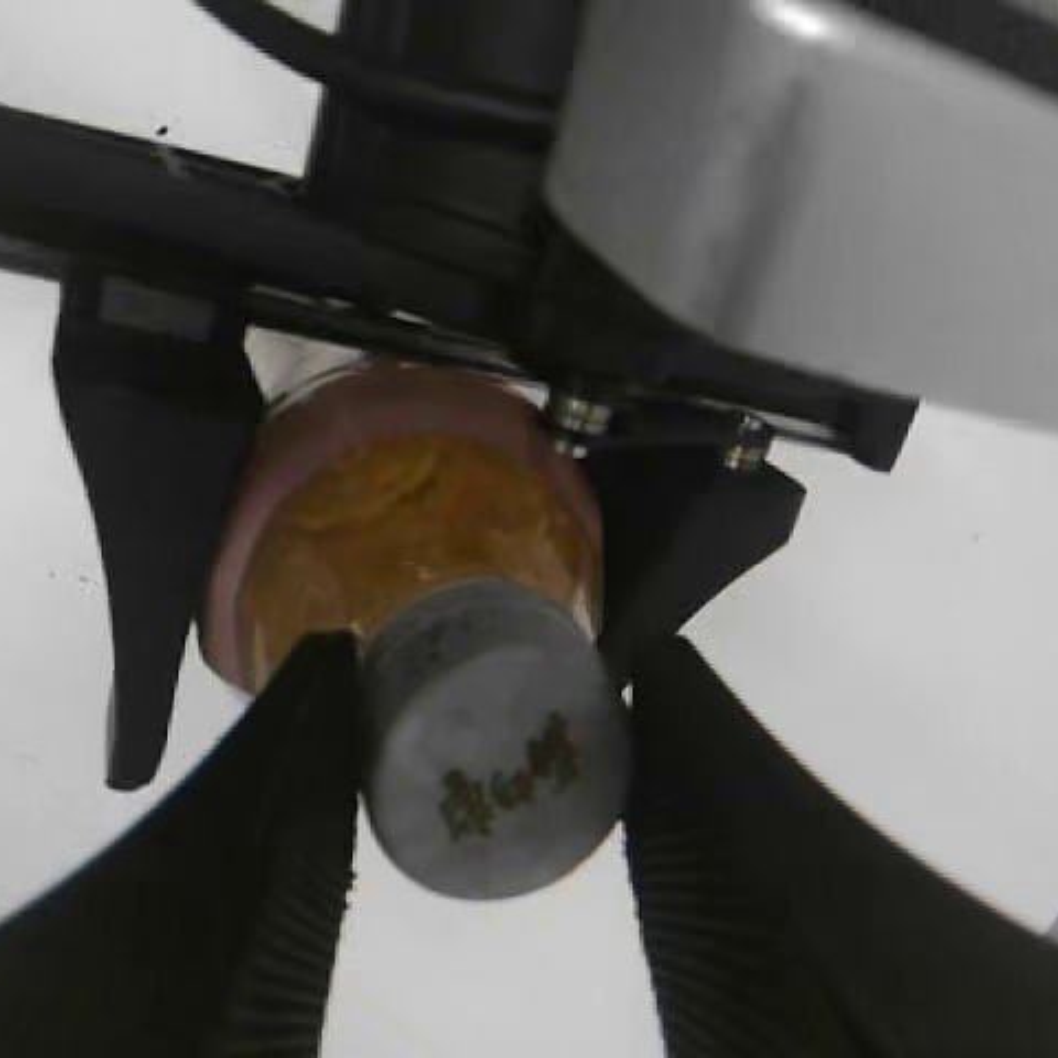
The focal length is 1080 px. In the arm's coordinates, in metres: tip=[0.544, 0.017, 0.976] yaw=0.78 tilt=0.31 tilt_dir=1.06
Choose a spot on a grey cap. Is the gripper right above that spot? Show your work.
Grey cap: at (494, 710)
Where the gripper would land: (497, 715)
Offset right in the image ≈ -0.006 m
Offset up in the image ≈ 0.011 m
Image right, in the arm's axes = (cos(yaw), sin(yaw)) = (cos(0.78), sin(0.78)) = (0.711, 0.703)
Image up, in the arm's axes = (-sin(yaw), cos(yaw)) = (-0.703, 0.711)
Move = offset right × image right + offset up × image up = -0.006 × (0.711, 0.703) + 0.011 × (-0.703, 0.711) = (-0.012, 0.004) m
Target = tip + move = (0.544, 0.017) + (-0.012, 0.004) = (0.532, 0.021) m
Length of the move = √((-0.012)² + 0.004²) = 0.013 m
Lined up (within 0.02 m)? 0.013 < 0.02, so yes
